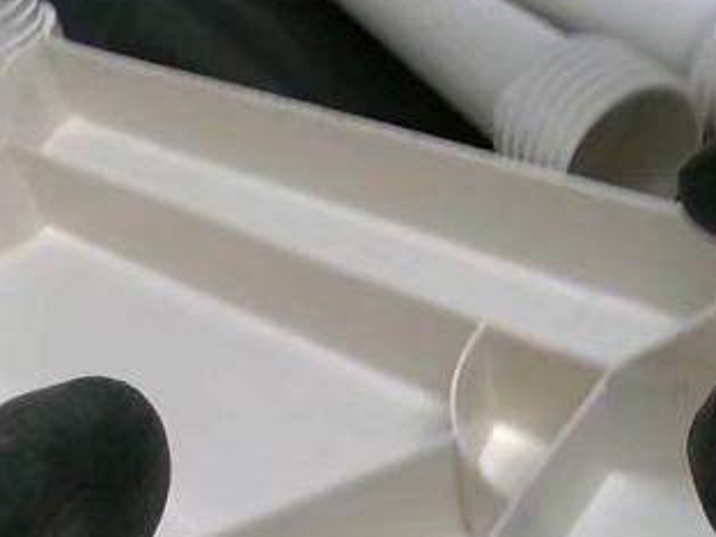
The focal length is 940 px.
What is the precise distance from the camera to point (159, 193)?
267 mm

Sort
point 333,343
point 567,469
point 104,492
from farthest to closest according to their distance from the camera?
point 333,343 → point 567,469 → point 104,492

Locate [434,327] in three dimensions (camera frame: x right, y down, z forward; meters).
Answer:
(0.017, 0.013, 0.203)

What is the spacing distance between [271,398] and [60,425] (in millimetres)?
133

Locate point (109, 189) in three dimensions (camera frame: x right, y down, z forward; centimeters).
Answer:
(-6.8, -2.1, 26.2)

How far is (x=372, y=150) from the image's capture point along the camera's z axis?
9.24 inches

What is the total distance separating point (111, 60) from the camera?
0.282 m

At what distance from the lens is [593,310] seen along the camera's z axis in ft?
0.683

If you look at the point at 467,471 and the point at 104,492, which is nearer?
the point at 104,492

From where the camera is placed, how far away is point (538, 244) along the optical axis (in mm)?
218

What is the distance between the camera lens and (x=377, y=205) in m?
0.241

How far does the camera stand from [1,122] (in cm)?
29.0

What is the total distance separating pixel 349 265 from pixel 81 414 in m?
0.145

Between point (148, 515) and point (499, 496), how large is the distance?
9.1 cm

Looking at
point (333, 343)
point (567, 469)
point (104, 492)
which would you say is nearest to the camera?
point (104, 492)

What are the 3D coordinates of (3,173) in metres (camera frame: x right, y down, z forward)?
(-0.104, -0.027, 0.279)

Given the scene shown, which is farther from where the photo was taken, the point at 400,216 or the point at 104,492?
the point at 400,216

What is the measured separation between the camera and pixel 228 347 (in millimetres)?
231

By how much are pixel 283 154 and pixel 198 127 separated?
32mm

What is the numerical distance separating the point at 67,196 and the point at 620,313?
160 millimetres

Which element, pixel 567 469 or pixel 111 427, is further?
pixel 567 469

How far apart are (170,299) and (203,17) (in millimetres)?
156

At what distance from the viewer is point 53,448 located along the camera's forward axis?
79 mm
